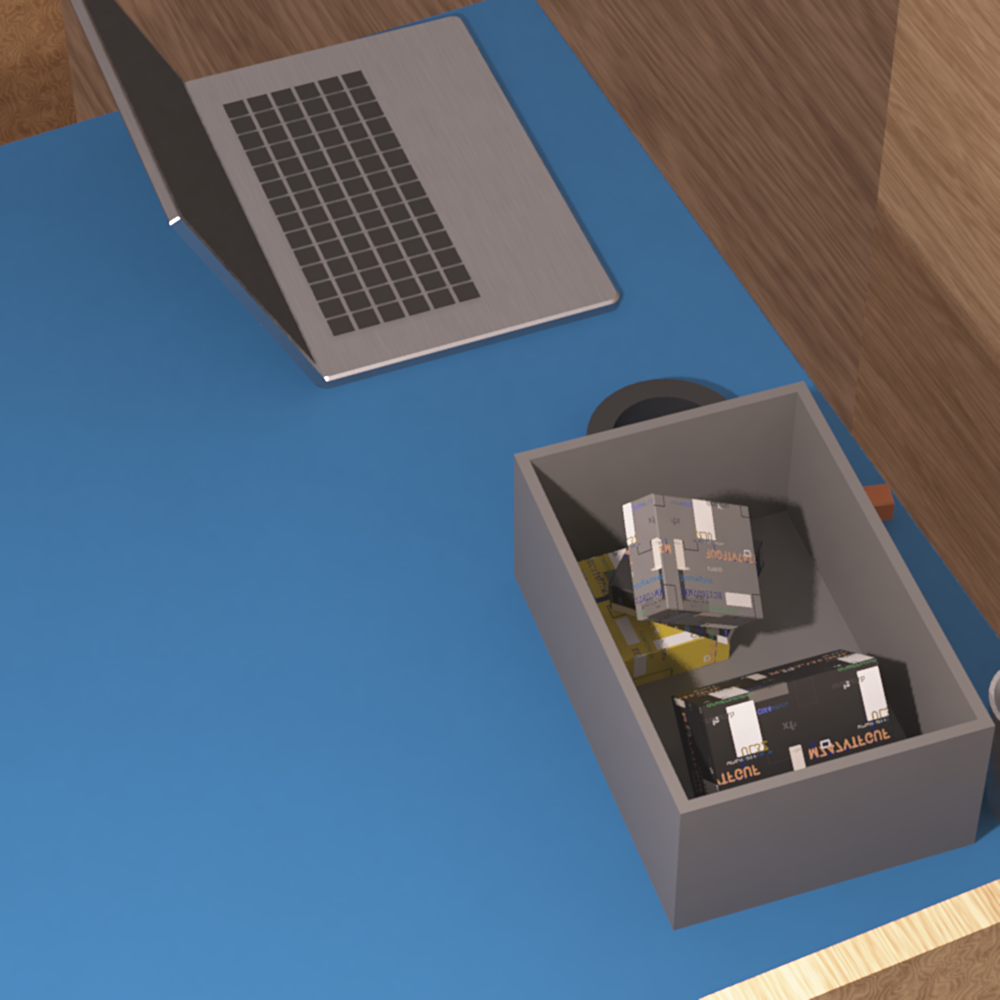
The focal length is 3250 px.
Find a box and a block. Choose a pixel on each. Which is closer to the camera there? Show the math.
Box: at (781, 720), depth ~ 197.8 cm
Block: at (881, 500), depth ~ 218.6 cm
Depths: 197.8 < 218.6
Closer: box
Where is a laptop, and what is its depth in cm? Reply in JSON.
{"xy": [358, 194], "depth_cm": 239.7}
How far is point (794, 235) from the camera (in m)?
3.610
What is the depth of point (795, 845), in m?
1.953
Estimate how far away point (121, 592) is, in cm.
215.9
